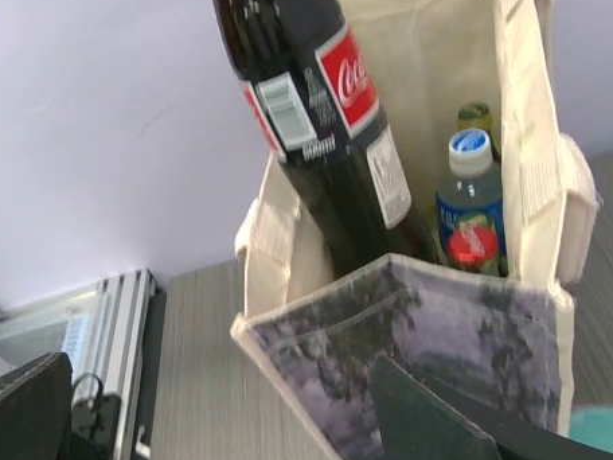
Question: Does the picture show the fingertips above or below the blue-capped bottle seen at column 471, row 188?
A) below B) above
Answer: A

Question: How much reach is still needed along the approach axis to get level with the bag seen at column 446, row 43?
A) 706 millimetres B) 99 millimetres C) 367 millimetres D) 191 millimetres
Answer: C

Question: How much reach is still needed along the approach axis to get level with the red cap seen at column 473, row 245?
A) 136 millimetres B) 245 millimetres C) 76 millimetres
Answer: A

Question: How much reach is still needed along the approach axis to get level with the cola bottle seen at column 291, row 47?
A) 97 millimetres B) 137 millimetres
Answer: B

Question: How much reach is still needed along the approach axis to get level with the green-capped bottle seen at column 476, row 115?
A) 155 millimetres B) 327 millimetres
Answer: B

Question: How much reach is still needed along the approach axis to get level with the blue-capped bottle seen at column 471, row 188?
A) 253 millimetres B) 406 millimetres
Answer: A

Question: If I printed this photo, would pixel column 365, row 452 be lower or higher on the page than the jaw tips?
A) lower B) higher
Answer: A

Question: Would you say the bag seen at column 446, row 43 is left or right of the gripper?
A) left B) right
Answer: B

